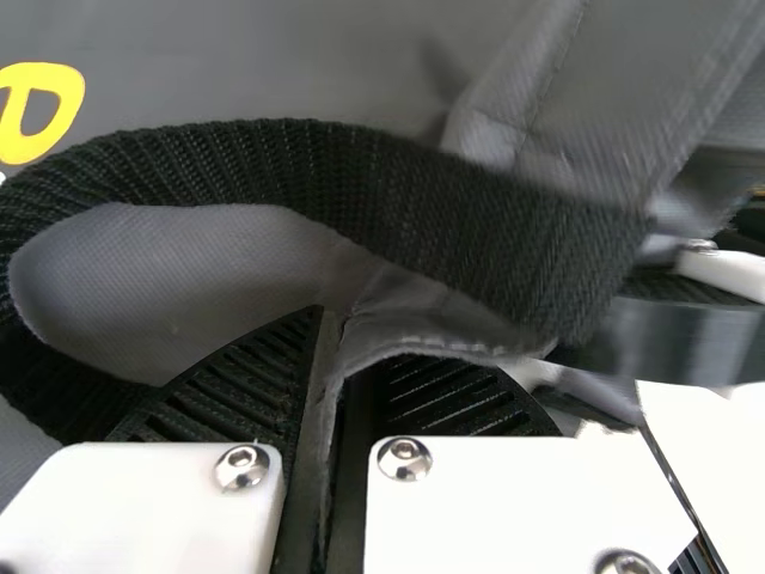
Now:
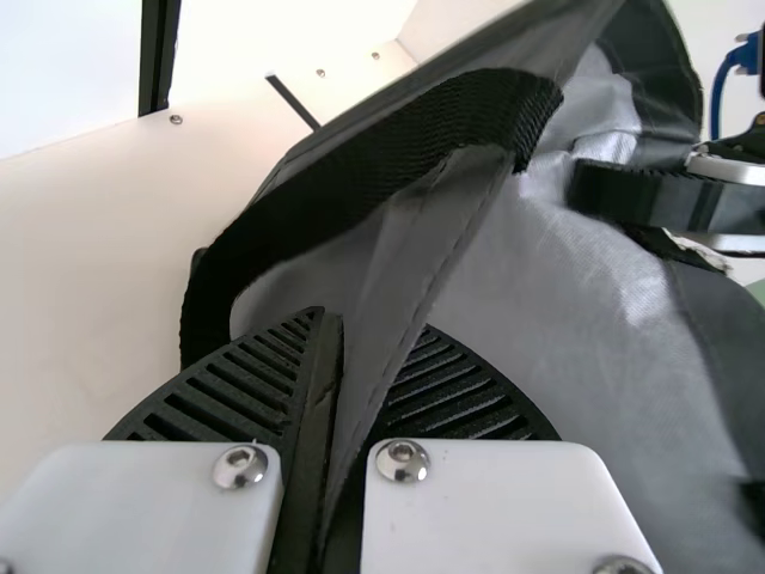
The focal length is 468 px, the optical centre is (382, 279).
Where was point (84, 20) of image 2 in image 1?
out of view
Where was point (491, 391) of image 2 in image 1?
on the gripper
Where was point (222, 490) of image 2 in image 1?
on the gripper
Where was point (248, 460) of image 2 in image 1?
on the gripper
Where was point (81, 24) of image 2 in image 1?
out of view
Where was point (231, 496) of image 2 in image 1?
on the gripper
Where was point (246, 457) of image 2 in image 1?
on the gripper
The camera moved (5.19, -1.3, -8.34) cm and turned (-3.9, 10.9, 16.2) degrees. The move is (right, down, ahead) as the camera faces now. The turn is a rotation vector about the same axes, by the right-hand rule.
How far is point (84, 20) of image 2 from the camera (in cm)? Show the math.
Match in image 1: out of view, so can't triangulate
Depth by eye: about 39.0 cm
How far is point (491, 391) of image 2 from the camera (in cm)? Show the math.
Match in image 1: it moves with the camera, so can't triangulate
Depth by eye: about 9.2 cm
